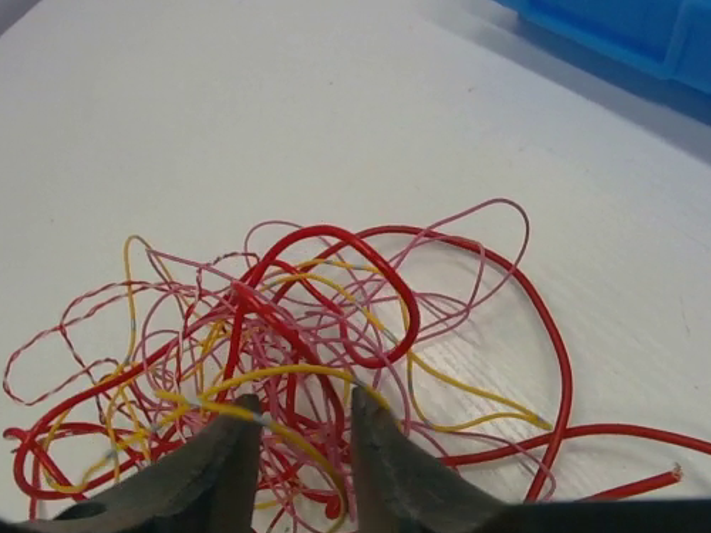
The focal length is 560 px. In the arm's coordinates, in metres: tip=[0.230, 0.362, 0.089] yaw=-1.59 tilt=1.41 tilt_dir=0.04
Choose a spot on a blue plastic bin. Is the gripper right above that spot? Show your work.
Blue plastic bin: at (708, 39)
Where the gripper would land: (375, 473)
Offset right in the picture ≈ 0.131 m
Offset up in the picture ≈ 0.110 m
Picture right, in the arm's axes = (cos(yaw), sin(yaw)) = (cos(-1.59), sin(-1.59)) = (-0.019, -1.000)
Picture up, in the arm's axes = (-sin(yaw), cos(yaw)) = (1.000, -0.019)
Move = offset right × picture right + offset up × picture up = 0.131 × (-0.019, -1.000) + 0.110 × (1.000, -0.019) = (0.108, -0.133) m
New position = tip + move = (0.230, 0.362) + (0.108, -0.133) = (0.338, 0.229) m
Length of the move = √(0.108² + (-0.133)²) = 0.171 m
Lined up (within 0.02 m)? 0.171 ≥ 0.02, so no
